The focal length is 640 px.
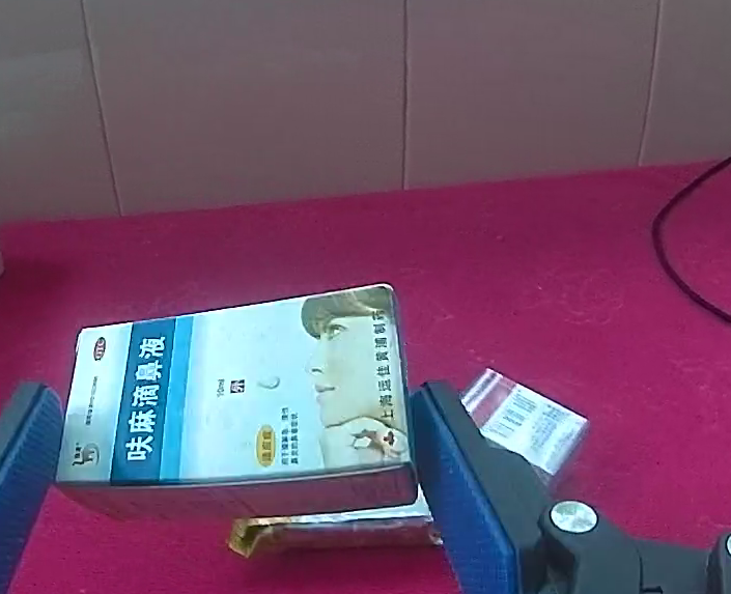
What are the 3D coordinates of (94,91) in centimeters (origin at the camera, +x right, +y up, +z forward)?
(-16.6, 12.7, 35.6)

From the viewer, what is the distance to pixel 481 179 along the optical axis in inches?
17.58

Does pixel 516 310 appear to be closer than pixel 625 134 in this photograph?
Yes

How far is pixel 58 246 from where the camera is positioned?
37.4 centimetres

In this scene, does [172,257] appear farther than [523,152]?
No

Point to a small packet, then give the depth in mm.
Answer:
(528, 418), 237 mm

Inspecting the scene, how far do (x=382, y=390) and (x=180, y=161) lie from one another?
0.330 m

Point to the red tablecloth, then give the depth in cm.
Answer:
(709,506), 23.6 cm

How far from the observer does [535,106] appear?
421 millimetres

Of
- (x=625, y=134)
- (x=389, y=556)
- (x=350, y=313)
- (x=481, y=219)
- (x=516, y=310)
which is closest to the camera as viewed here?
(x=350, y=313)

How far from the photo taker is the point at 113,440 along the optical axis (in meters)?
0.107

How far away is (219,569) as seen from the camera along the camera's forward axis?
0.710 feet

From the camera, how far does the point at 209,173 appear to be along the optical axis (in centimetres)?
40.5

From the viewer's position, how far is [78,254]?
367 mm

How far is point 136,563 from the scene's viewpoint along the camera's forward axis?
0.214m

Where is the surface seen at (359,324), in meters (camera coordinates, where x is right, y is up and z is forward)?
(-0.001, -0.005, 0.115)

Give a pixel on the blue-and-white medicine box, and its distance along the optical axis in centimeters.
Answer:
(243, 402), 10.8 centimeters

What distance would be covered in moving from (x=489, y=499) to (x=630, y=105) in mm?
430

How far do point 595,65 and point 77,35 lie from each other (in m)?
0.348

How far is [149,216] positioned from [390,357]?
1.107ft
